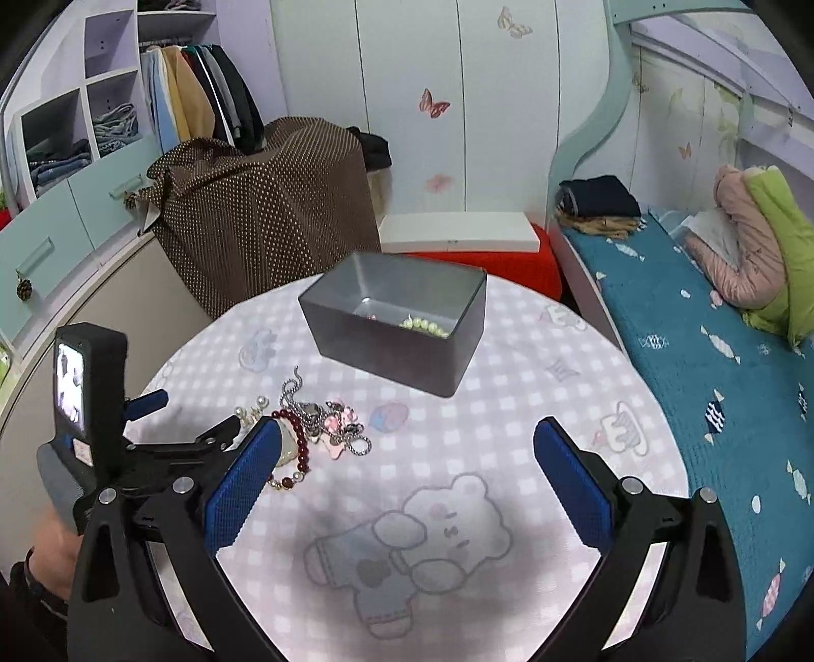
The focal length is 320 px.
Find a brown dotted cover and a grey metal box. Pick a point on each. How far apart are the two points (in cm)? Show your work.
Brown dotted cover: pixel (265, 204), depth ≈ 59.2 cm
Grey metal box: pixel (392, 331), depth ≈ 22.6 cm
Difference across the image ≈ 40.5 cm
Depth difference = 59.2 − 22.6 = 36.6 cm
Straight-line distance = √(difference across the image² + depth difference²) = √(40.5² + 36.6²) = 54.6 cm
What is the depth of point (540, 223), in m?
1.30
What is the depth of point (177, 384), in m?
0.29
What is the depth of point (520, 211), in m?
1.28
